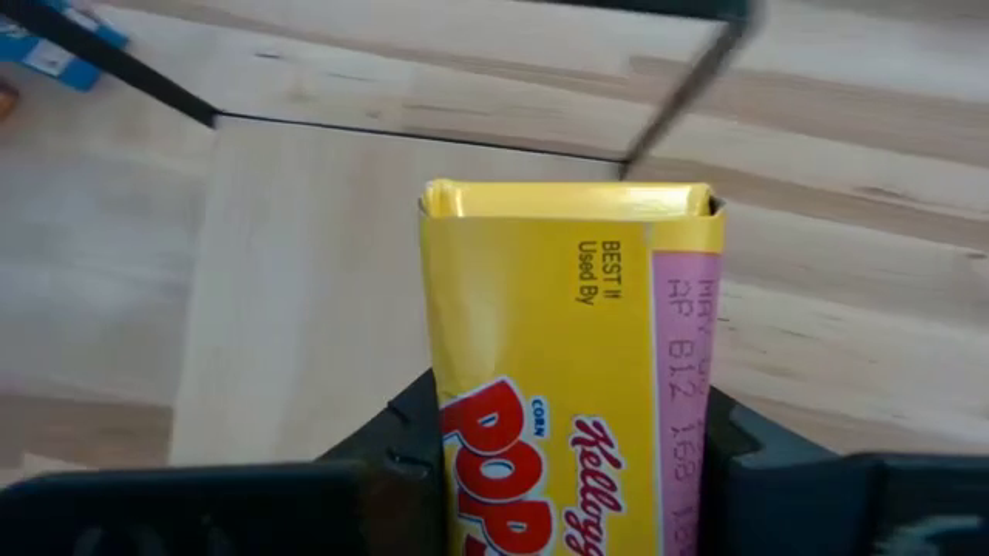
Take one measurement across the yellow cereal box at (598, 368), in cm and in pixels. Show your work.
True size ≈ 3.5 cm
Opposite edges: (435, 367), (708, 369)
Size in the image = √((708 − 435)² + (369 − 367)²) = 273 px
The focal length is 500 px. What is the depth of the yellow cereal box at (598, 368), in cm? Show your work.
Distance = focal length × true size / size in the image = 500 × 3.5 / 273 = 6.4 cm
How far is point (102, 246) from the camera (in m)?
0.293
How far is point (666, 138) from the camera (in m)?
0.284
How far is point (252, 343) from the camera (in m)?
0.244
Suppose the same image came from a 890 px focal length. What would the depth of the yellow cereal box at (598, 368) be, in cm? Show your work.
Distance = focal length × true size / size in the image = 890 × 3.5 / 273 = 11.4 cm
